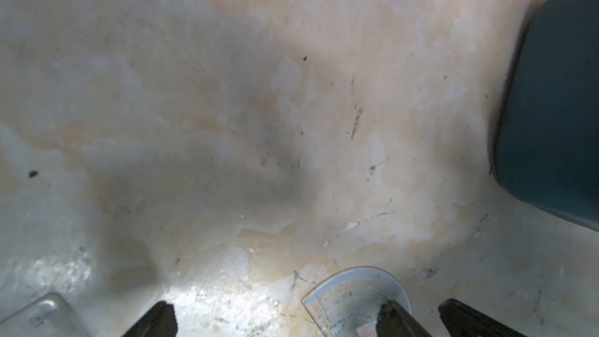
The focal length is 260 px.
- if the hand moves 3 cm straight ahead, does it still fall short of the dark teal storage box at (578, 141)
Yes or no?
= yes
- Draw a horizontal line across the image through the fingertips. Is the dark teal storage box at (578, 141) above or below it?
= above
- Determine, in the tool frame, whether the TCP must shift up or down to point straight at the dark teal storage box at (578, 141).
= up
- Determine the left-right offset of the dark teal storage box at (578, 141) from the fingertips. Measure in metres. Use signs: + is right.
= 0.165
